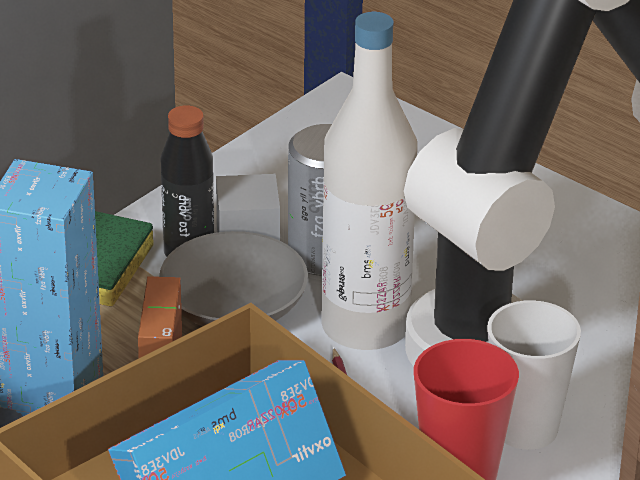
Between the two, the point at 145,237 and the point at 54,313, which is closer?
the point at 54,313

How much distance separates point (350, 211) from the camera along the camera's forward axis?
2.03 metres

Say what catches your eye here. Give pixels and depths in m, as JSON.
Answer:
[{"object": "box", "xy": [47, 285], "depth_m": 1.934}]

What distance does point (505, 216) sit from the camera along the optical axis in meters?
1.98

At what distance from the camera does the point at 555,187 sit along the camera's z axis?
2307mm

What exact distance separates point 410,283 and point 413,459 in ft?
0.72

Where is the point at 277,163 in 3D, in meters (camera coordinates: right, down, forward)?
(-0.040, -0.071, 2.333)

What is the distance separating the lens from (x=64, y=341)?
196.3 centimetres

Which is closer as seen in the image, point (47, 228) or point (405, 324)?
point (47, 228)

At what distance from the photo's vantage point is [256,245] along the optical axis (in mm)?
2186

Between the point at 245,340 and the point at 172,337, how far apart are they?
68 millimetres

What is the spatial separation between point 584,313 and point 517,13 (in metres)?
0.33

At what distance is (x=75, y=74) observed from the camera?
2.53 metres

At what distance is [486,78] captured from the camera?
6.474ft

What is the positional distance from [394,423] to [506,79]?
282mm

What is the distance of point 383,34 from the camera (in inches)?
76.99

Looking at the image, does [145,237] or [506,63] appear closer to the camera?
[506,63]

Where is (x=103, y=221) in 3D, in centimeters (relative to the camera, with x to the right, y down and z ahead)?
(-19.2, -1.6, 221.2)
